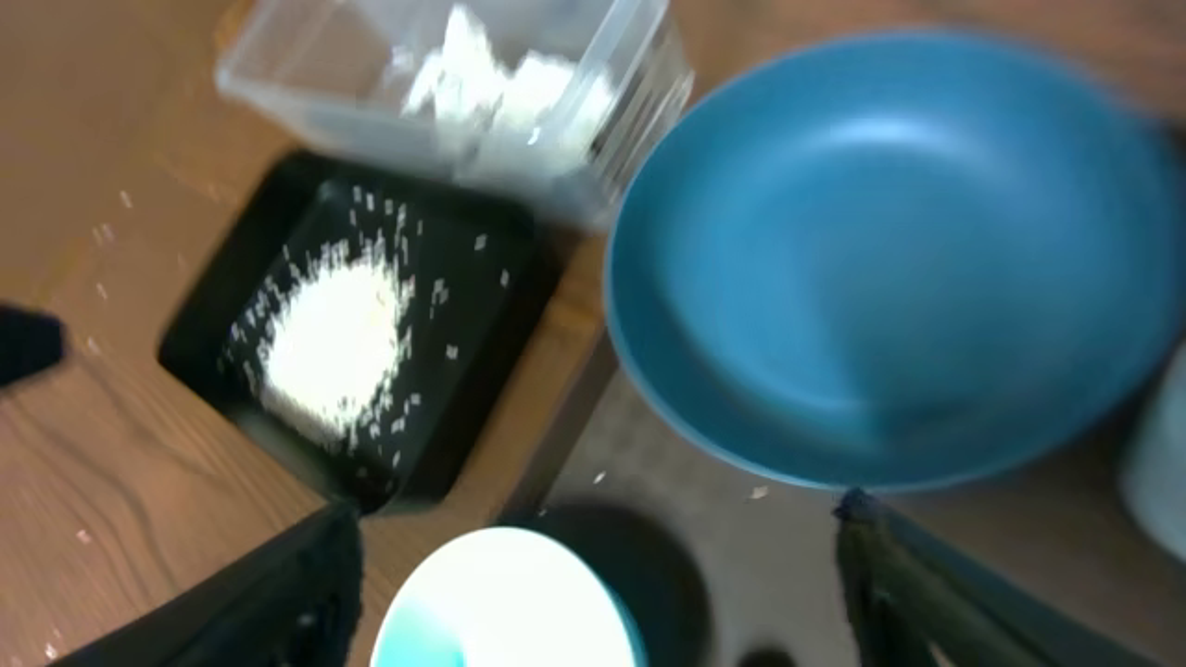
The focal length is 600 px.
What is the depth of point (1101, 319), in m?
0.202
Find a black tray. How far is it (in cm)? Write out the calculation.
Location: (343, 473)
Edge pixels: (281, 462), (426, 182)
Size in pixels = √((426 - 281)² + (462 - 182)²) = 315 px
Actual size ≈ 19.2 cm
Distance from the camera = focal length × actual size / size in pixels = 600 × 19.2 / 315 = 36.6 cm
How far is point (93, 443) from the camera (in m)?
0.482
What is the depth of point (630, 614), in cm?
26.0
